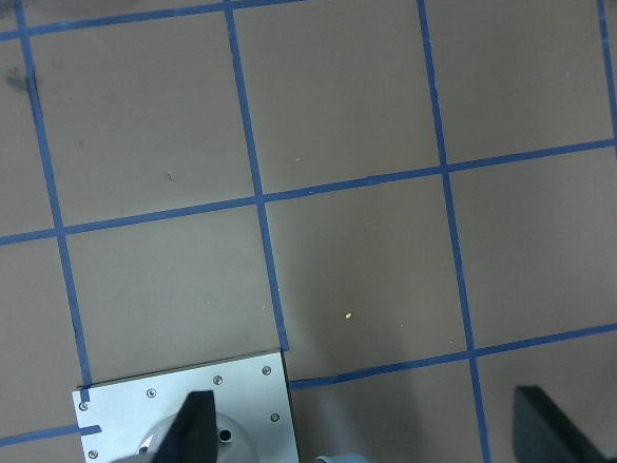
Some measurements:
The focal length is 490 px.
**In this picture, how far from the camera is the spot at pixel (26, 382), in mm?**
Depth: 599 millimetres.

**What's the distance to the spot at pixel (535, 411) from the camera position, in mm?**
Somewhere near 128 millimetres.

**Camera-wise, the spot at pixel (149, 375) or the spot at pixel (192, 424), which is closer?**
The spot at pixel (192, 424) is in front.

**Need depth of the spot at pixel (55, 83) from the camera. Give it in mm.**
About 579 millimetres.

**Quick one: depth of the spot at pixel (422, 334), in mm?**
The depth is 631 millimetres.

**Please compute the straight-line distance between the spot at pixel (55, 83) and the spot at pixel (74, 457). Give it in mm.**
About 451 millimetres, straight-line.

